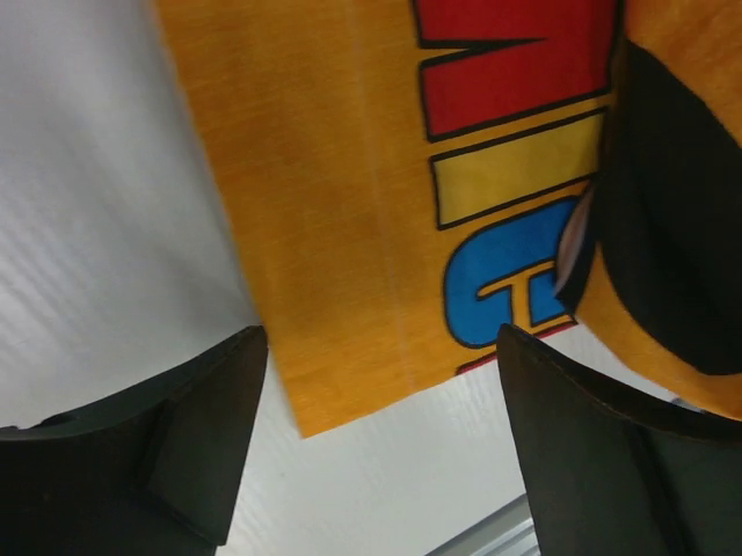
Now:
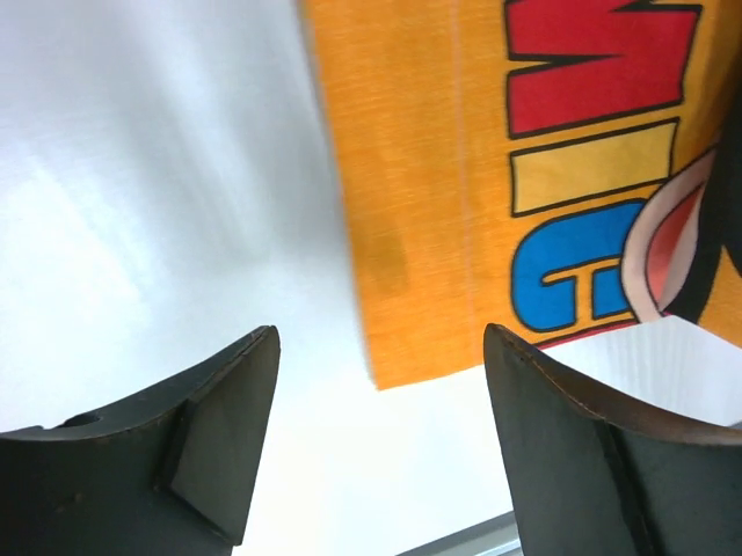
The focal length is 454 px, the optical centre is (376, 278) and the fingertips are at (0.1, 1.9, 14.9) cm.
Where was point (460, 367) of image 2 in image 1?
[394, 399]
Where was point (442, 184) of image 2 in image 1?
[353, 201]
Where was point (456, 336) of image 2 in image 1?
[387, 366]
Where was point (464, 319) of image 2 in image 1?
[394, 347]
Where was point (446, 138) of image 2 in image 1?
[353, 146]
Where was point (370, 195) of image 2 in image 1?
[267, 223]
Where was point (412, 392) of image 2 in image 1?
[342, 431]
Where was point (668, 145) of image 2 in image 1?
[597, 137]
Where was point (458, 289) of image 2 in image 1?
[385, 316]
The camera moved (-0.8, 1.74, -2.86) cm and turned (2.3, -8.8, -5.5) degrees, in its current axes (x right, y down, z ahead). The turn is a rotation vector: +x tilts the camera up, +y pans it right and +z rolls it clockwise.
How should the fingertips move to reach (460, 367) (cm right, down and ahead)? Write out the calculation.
Same point in image 1: (394, 399)
Lens distortion: small
Corrected for the turn = (394, 399) rotated by (-2.3, 8.8, 5.5) degrees = (452, 426)
Disparity in y = 426 - 367 = 59 px
Pixels from centre = 426 - 278 = 148 px
Depth = (focal length * move down - pixels from centre * move ahead) / disparity = (454 * 1.74 - 148 * (-2.86)) / 59 = (789.96 - (-423.28)) / 59 = 1213.24 / 59 = 20.6 cm
Right of the camera = (x - centre x) * depth / focal length = (460 - 376) * 20.6 / 454 = 3.8 cm
Down from the camera = (y - centre y) * depth / focal length = (367 - 278) * 20.6 / 454 = 4.0 cm
From the fingertips = (right, down, depth) - fingertips = (3.8, 4.0, 20.6) - (0.1, 1.9, 14.9) = (3.7, 2.1, 5.7) cm
Would closing now pinch that exact spot? no
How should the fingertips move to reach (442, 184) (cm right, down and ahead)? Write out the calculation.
Same point in image 1: (353, 201)
Lens distortion: small
Corrected for the turn = (353, 201) rotated by (-2.3, 8.8, 5.5) degrees = (429, 221)
Disparity in y = 221 - 184 = 37 px
Pixels from centre = 221 - 278 = -57 px
Depth = (focal length * move down - pixels from centre * move ahead) / disparity = (454 * 1.74 - (-57) * (-2.86)) / 37 = (789.96 - 163.02) / 37 = 626.94 / 37 = 16.9 cm
Right of the camera = (x - centre x) * depth / focal length = (442 - 376) * 16.9 / 454 = 2.5 cm
Down from the camera = (y - centre y) * depth / focal length = (184 - 278) * 16.9 / 454 = -3.5 cm
From the fingertips = (right, down, depth) - fingertips = (2.5, -3.5, 16.9) - (0.1, 1.9, 14.9) = (2.4, -5.4, 2.0) cm
Would closing now pinch that exact spot? no
